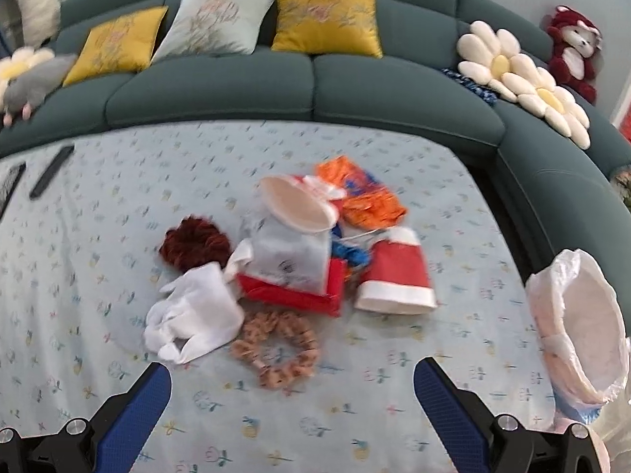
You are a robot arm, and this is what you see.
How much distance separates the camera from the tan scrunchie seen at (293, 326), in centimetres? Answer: 27.1 cm, roughly.
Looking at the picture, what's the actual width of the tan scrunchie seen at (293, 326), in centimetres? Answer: About 6.7 cm across.
